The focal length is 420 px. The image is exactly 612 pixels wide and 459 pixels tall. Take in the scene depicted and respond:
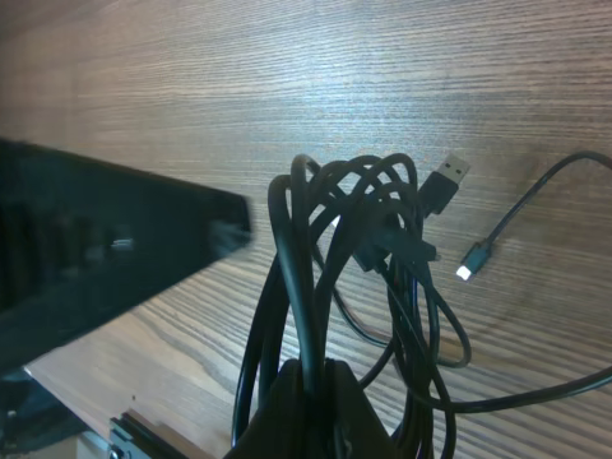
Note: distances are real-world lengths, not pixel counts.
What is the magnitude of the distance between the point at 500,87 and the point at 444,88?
1.25 inches

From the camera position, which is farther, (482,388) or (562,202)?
(482,388)

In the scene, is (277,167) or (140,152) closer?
(277,167)

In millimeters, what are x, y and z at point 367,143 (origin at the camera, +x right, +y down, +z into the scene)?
(42, -58, 276)

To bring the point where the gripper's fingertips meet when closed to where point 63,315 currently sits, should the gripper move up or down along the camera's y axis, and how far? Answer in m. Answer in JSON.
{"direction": "up", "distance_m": 0.019}

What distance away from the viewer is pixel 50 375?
1.995 feet

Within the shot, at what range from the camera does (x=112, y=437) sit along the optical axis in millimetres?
465

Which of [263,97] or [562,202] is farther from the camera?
[263,97]

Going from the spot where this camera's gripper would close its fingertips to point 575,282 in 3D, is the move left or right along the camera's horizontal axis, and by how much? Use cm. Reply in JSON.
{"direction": "right", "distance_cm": 13.6}

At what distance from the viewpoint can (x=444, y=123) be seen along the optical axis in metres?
0.244

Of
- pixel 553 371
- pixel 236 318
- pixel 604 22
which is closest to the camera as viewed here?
pixel 604 22

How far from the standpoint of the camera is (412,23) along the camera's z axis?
0.253 metres

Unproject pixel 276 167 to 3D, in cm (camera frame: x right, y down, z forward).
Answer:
(-2.3, -4.8, 32.5)

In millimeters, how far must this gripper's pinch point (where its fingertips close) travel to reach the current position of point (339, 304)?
203

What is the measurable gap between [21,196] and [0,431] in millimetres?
2342

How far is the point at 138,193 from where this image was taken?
76 mm

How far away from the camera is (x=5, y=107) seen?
653 millimetres

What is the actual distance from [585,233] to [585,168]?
0.108ft

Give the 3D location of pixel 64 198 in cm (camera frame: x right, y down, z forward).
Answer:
(-4.2, -0.6, 7.4)

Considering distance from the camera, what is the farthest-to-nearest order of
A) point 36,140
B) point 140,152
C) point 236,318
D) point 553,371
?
point 36,140
point 140,152
point 236,318
point 553,371

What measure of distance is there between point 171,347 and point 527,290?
0.338 metres

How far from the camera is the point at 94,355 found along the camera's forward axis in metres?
0.524

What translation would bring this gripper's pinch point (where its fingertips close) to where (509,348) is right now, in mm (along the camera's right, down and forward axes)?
(112, 33, 134)

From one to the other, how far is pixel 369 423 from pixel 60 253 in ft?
0.198

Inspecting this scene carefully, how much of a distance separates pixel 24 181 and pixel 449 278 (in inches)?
8.83

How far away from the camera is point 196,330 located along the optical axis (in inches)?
15.63

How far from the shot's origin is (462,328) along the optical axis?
0.243 m
